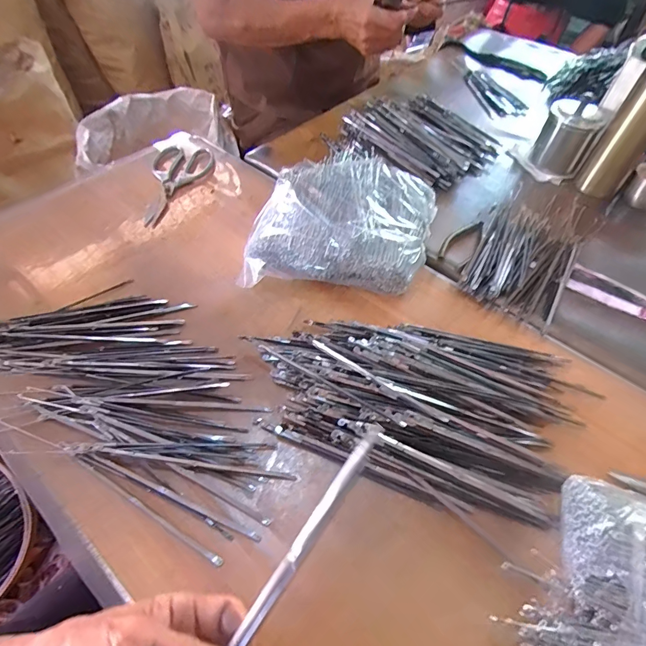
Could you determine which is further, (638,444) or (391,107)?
(391,107)

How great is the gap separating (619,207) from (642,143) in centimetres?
10.1

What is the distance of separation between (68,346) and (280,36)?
63.6 centimetres

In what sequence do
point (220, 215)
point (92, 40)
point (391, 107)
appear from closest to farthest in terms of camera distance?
point (220, 215), point (391, 107), point (92, 40)

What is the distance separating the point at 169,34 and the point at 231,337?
180.7 cm

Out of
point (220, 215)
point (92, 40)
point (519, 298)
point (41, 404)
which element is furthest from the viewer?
point (92, 40)

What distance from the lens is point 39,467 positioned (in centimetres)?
35.1

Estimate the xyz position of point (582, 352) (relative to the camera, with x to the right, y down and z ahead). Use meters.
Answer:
(0.300, 0.034, 0.452)

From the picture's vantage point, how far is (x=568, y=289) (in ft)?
1.624

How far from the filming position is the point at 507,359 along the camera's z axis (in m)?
0.426

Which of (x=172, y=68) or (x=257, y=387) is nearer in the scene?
(x=257, y=387)

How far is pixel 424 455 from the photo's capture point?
1.166 feet

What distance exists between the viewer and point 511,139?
0.722 m

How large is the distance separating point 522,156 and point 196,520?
0.736 meters

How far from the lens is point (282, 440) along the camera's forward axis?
0.376 meters

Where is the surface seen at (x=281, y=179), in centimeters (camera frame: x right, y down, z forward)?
(-6.1, -21.3, 57.9)

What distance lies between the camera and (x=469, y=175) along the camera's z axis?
648 mm

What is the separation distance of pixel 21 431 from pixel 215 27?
73.1 cm

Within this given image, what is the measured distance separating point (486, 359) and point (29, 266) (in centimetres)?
63.6

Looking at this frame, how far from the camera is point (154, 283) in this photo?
1.680 ft

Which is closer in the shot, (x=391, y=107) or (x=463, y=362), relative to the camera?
(x=463, y=362)

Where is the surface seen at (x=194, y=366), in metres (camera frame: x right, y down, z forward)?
(-0.137, 0.046, 0.416)

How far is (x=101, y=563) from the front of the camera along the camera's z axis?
1.024 feet
